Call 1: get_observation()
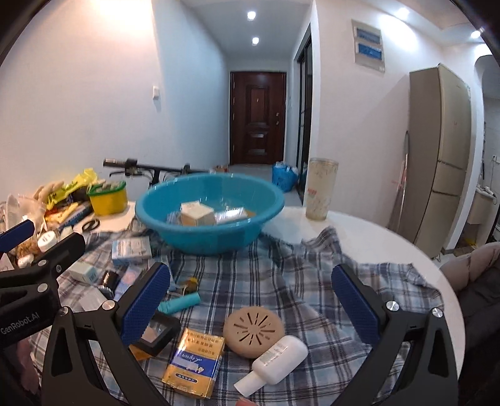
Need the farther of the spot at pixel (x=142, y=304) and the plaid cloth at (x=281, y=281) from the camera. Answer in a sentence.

Comparing the spot at pixel (x=142, y=304) with the plaid cloth at (x=281, y=281), the object at greater depth is the plaid cloth at (x=281, y=281).

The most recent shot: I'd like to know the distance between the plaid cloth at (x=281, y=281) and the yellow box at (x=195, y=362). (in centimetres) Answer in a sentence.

In the real scene, the plaid cloth at (x=281, y=281) and the yellow box at (x=195, y=362) are separated by 18.0 cm, point to point.

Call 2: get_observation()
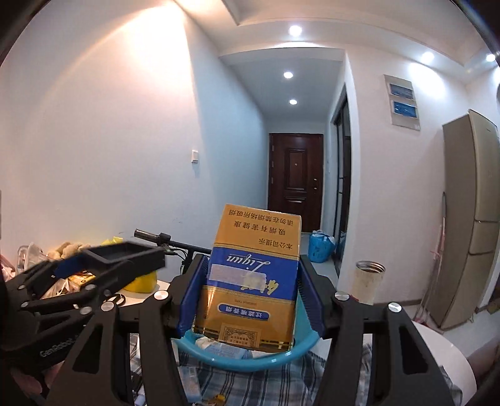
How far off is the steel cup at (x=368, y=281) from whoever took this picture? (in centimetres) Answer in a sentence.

The steel cup at (x=368, y=281) has a depth from the camera of 36.6 cm.

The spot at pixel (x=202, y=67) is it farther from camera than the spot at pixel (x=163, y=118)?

Yes.

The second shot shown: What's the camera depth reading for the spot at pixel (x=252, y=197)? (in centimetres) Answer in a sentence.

Looking through the camera, the spot at pixel (x=252, y=197) is about 302.7 cm away.

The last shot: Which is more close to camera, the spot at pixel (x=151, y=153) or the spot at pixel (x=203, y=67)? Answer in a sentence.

Of the spot at pixel (x=151, y=153) and the spot at pixel (x=203, y=67), the lower depth value goes to the spot at pixel (x=151, y=153).

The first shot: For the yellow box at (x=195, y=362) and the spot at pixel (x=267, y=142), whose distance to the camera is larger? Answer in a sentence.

For the yellow box at (x=195, y=362) versus the spot at pixel (x=267, y=142), the deeper object is the spot at pixel (x=267, y=142).

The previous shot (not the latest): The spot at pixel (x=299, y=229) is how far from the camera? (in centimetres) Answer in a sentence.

From the lens, the spot at pixel (x=299, y=229) is about 48.8 cm away.

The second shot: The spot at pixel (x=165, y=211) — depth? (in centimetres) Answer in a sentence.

In camera coordinates, the spot at pixel (x=165, y=211) has a depth of 111.6 cm.

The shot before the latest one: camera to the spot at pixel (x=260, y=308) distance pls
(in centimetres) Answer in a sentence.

The photo places the spot at pixel (x=260, y=308) at a depth of 24.7 cm.

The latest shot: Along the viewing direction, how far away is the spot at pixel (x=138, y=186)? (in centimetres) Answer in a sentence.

From where the picture was taken, the spot at pixel (x=138, y=186) is about 88.4 cm away.

